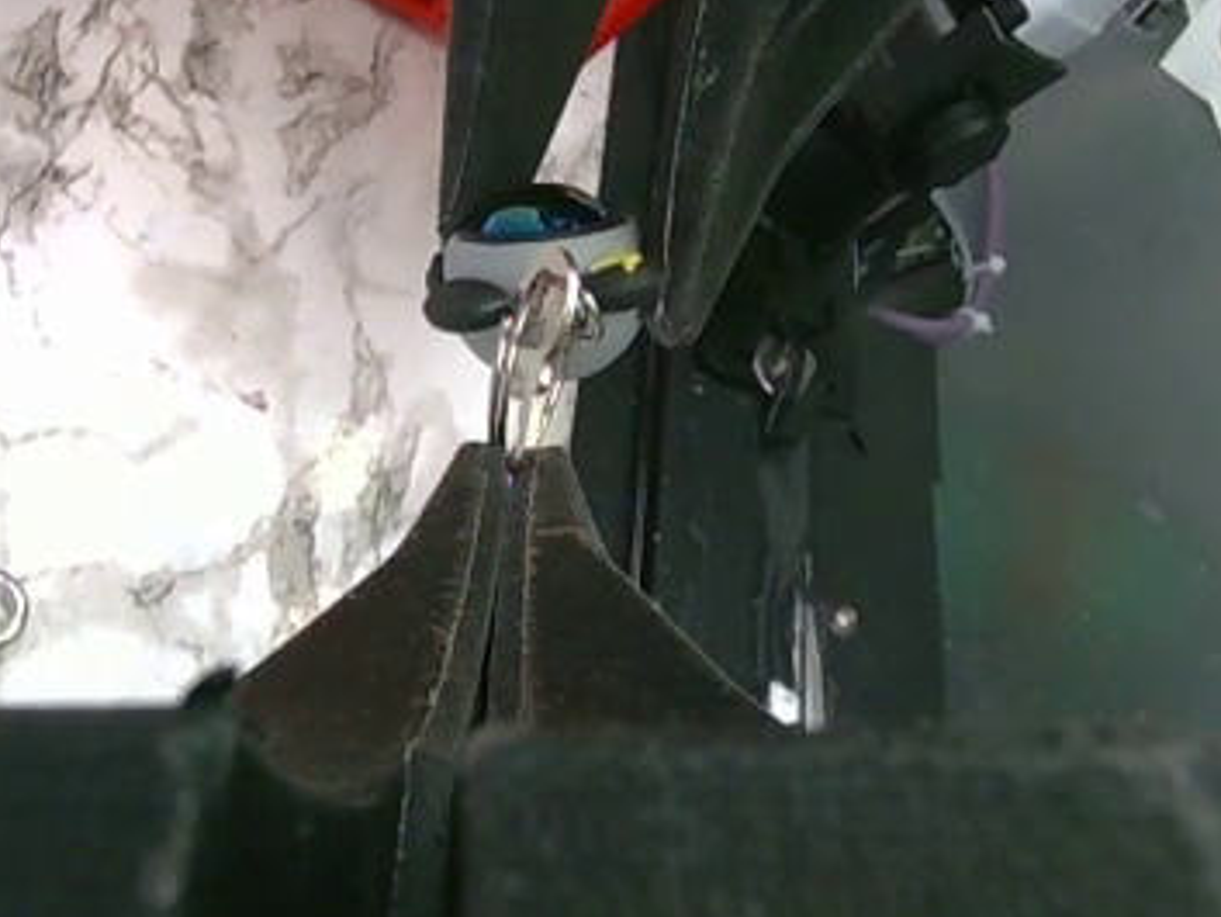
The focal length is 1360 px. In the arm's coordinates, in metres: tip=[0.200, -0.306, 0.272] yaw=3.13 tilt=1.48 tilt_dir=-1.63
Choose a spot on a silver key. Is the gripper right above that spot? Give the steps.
Silver key: at (537, 382)
Where the gripper would land: (110, 891)
Error right in the picture ≈ 0.000 m
Error up in the picture ≈ 0.010 m
Picture right, in the arm's axes = (cos(yaw), sin(yaw)) = (cos(3.13), sin(3.13)) = (-1.000, 0.012)
Picture up, in the arm's axes = (-sin(yaw), cos(yaw)) = (-0.012, -1.000)
Move = error right · picture right + error up · picture up = 0.000 · (-1.000, 0.012) + 0.010 · (-0.012, -1.000) = (0.000, -0.010) m
Target = tip + move = (0.200, -0.306) + (0.000, -0.010) = (0.200, -0.316) m
Distance to move = √(0.000² + (-0.010)²) = 0.010 m
Lined up (within 0.02 m)? 0.010 < 0.02, so yes
